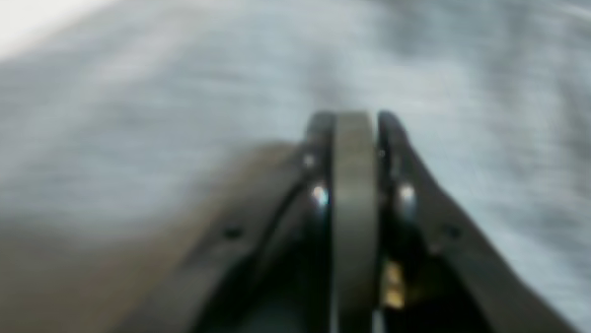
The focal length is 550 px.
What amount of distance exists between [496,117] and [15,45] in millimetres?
152

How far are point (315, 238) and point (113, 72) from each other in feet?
0.353

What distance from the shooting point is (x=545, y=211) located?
0.524 ft

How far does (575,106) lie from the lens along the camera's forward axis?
15.7cm

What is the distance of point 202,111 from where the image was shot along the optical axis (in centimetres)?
17.4

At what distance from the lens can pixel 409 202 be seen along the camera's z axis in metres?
0.091

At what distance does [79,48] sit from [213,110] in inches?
1.82

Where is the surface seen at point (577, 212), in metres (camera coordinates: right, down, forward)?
(0.086, 0.014, 0.159)

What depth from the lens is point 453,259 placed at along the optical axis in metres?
0.077

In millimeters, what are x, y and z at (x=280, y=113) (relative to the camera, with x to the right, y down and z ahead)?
(-4, -16, 170)

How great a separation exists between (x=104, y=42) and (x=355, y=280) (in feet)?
0.397

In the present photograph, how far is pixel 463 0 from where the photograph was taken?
0.161m

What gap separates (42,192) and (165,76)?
0.054 m

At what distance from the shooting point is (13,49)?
184 millimetres

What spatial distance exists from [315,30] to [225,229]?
0.317 feet

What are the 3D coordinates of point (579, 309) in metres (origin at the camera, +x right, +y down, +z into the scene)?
(0.087, 0.044, 0.159)

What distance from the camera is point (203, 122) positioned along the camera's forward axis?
174mm

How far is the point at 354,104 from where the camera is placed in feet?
0.547
